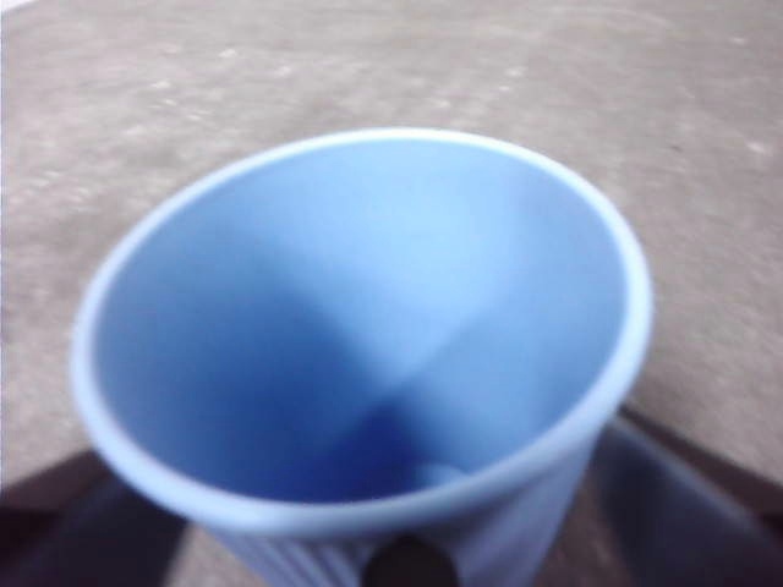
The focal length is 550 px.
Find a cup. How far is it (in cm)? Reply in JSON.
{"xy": [368, 354], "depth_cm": 13.6}
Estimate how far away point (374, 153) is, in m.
0.11
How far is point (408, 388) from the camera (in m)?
0.14
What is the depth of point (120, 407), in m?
0.07
